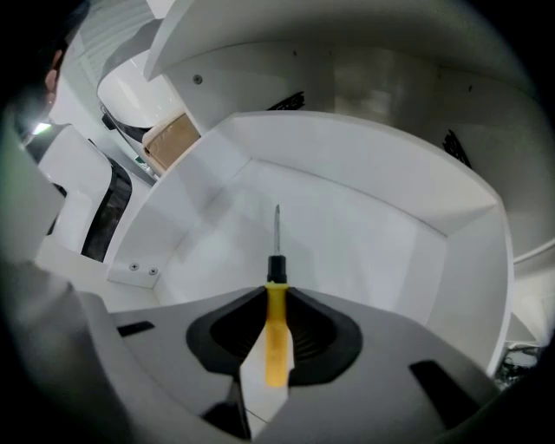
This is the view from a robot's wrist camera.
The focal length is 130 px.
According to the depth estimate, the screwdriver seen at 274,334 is 10 centimeters from the camera.
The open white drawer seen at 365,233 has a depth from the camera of 12 centimeters.
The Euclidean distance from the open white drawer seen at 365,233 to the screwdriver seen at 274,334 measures 13 centimeters.
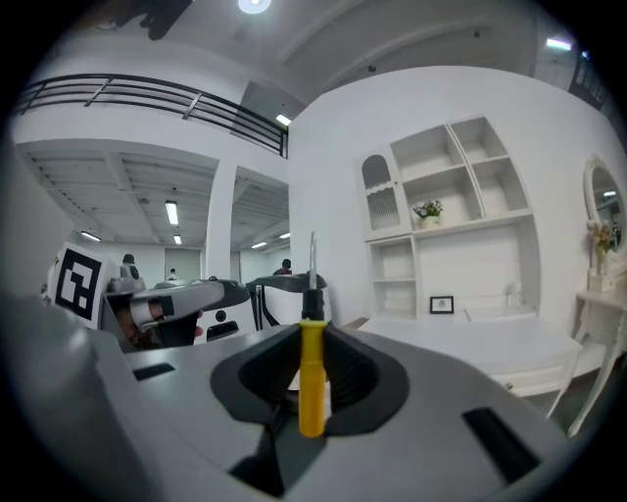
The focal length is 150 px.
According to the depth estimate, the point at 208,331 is 52 centimeters from the camera.
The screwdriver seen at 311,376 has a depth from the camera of 10 centimeters.
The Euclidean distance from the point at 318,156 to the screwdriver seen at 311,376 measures 196 centimeters.
